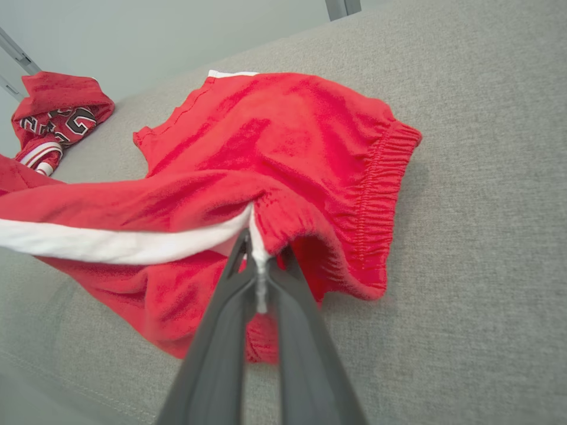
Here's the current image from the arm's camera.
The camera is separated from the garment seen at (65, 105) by 43.8 centimeters.
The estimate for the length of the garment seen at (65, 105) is 14.5 centimeters.
